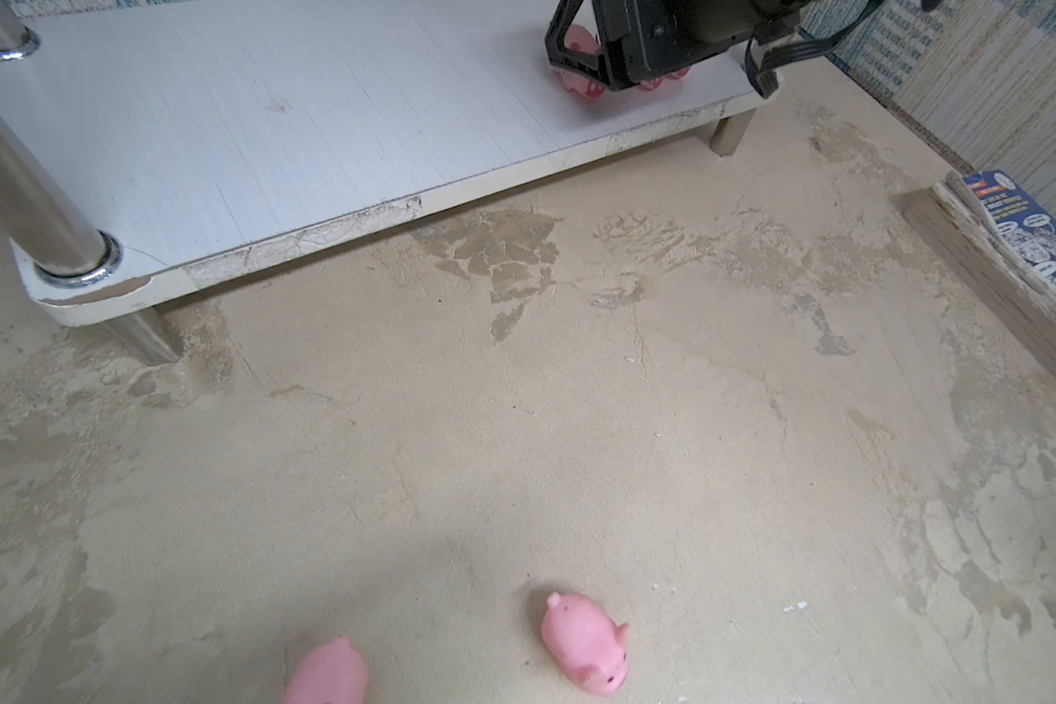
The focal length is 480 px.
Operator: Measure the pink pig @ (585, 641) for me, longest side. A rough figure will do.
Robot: About 44 mm.
